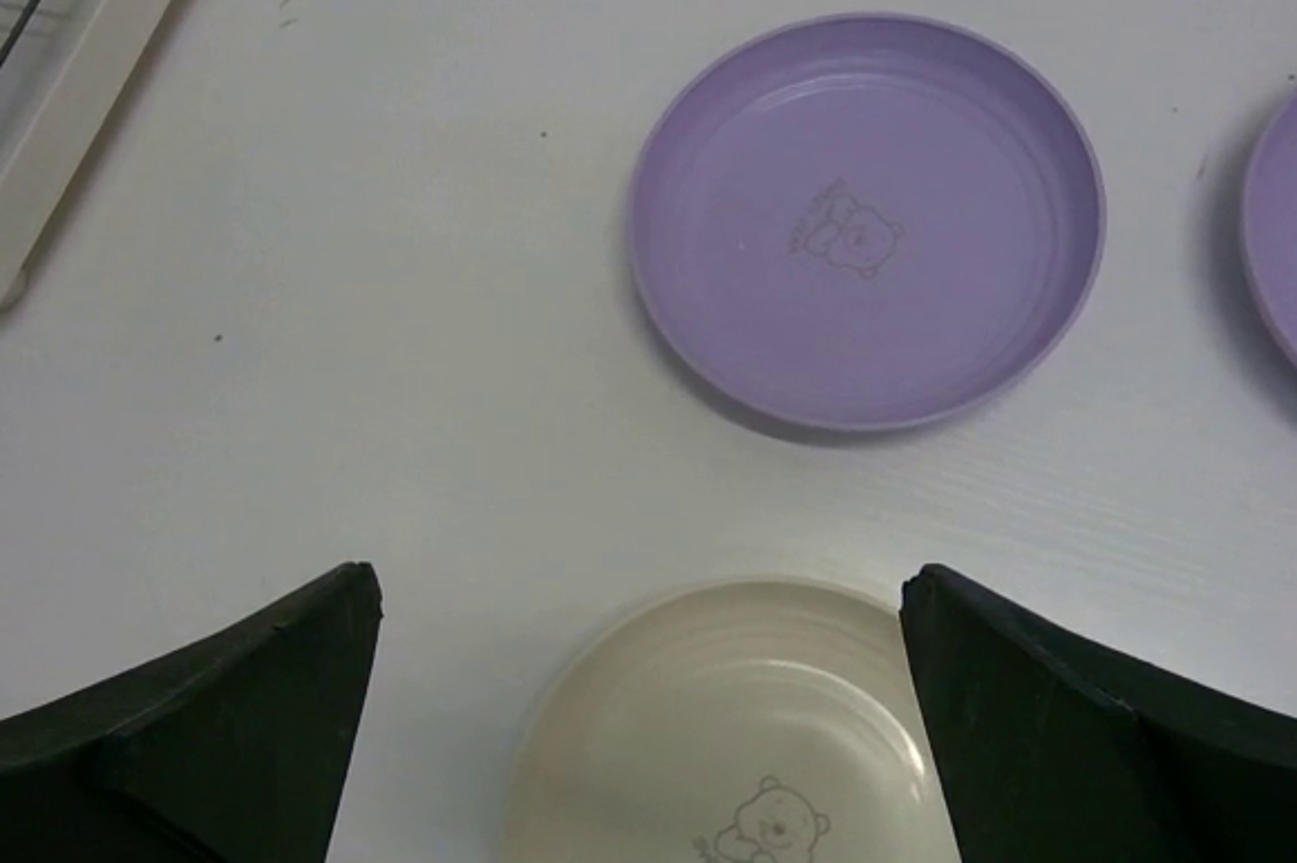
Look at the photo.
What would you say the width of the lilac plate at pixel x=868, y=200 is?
7.8 inches
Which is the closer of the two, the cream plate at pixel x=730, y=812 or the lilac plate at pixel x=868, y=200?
the cream plate
